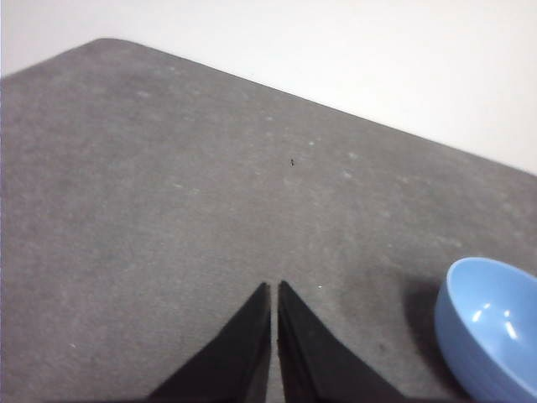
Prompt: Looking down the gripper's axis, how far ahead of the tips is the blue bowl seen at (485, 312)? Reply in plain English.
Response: Depth-wise, along the approach, the blue bowl seen at (485, 312) lies in front of the fingers by 158mm.

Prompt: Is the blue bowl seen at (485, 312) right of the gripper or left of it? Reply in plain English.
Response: The blue bowl seen at (485, 312) lies to the gripper's right.

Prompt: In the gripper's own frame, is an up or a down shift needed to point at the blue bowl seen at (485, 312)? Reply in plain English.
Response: For pointing at the blue bowl seen at (485, 312), the required vertical shift in the gripper's frame is down.

